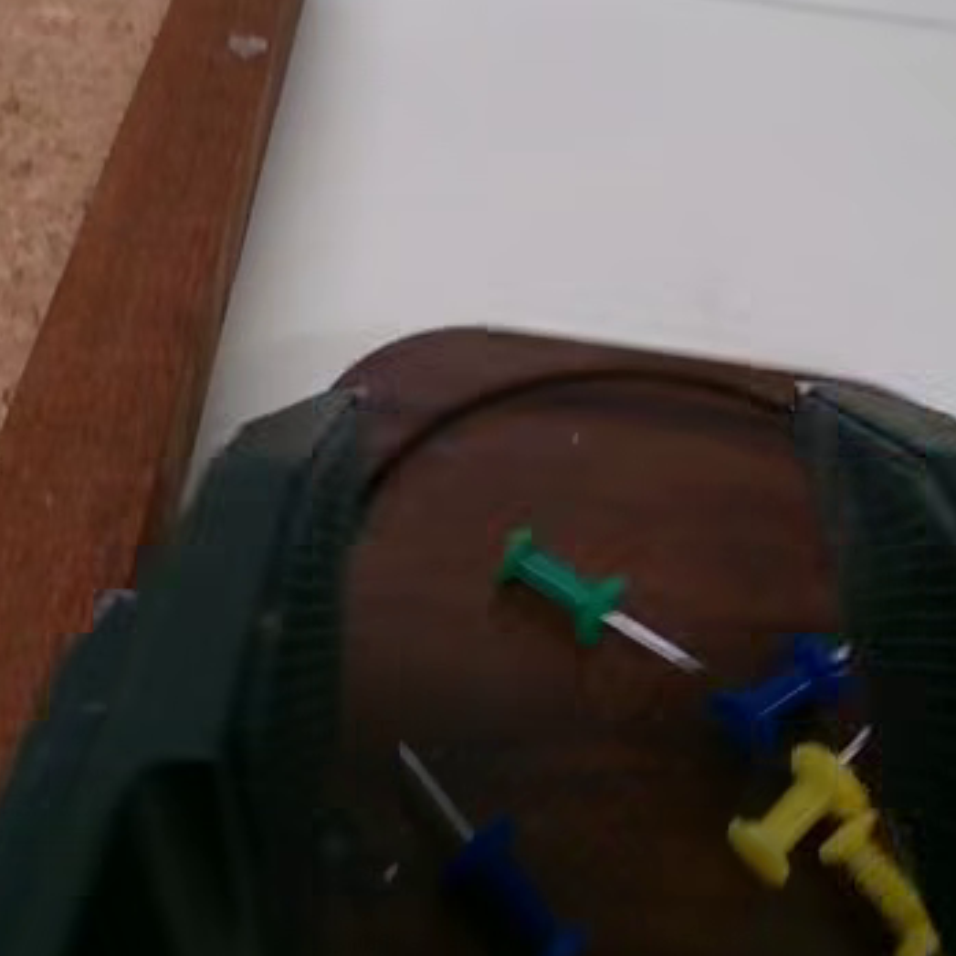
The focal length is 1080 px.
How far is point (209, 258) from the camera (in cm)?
14.6
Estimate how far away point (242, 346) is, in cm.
13.9
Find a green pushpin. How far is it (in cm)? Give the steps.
Location: (527, 565)
Edge pixels: (505, 560), (691, 655)
Apparent span = √((691 − 505)² + (655 − 560)²) = 209 px
Physical span ≈ 2.5 cm
Distance from the camera = focal length × physical span / apparent span = 1080 × 2.5 / 209 = 12.9 cm
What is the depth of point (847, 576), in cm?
8.9
